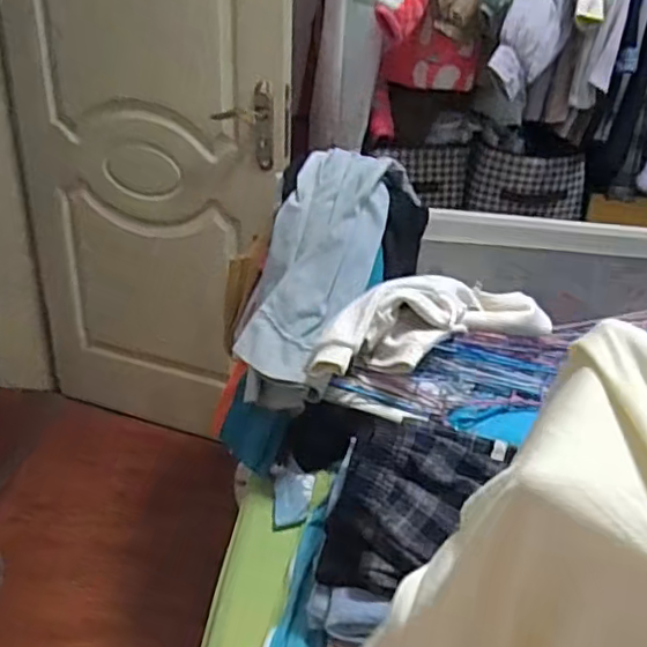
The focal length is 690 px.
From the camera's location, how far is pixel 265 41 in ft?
4.710

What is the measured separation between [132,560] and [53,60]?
121.6 centimetres

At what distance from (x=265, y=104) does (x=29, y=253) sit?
0.986m

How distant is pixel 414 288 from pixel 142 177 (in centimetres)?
92.5

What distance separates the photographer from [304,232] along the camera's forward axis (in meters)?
1.074

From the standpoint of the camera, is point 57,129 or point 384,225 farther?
point 57,129

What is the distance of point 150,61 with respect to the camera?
1580mm

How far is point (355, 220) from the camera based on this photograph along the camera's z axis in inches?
42.34

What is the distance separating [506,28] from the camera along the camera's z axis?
1.169 m

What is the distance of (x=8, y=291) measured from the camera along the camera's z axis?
83.77 inches

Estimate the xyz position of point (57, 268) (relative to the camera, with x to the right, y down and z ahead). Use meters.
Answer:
(-0.792, -0.163, 2.047)

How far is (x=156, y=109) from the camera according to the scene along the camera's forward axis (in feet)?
5.302

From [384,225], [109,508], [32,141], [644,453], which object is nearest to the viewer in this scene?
[644,453]

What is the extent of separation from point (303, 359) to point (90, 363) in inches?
48.95

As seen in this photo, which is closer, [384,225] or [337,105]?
[384,225]

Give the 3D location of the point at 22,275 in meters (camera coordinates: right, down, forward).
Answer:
(-0.921, -0.147, 2.108)

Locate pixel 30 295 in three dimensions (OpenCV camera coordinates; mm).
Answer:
(-911, -88, 2143)

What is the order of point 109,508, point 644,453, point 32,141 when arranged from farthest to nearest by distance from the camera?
point 32,141 → point 109,508 → point 644,453

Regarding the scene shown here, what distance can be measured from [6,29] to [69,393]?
3.500ft

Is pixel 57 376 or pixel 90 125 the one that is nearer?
pixel 90 125

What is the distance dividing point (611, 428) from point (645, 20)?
4.411ft

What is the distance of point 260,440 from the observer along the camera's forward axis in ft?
3.615

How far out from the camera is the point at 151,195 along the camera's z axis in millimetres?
1705
